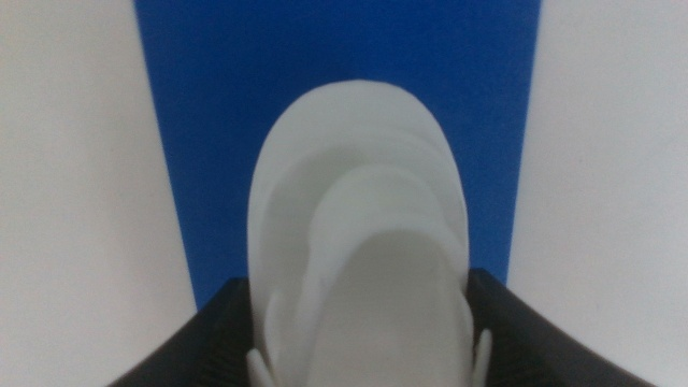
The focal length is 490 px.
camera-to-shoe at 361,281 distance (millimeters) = 110
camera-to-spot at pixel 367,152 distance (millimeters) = 120
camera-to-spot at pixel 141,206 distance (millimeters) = 159
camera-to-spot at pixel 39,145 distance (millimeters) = 155
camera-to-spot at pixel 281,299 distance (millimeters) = 116
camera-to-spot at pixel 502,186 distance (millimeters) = 145
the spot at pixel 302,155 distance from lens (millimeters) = 120
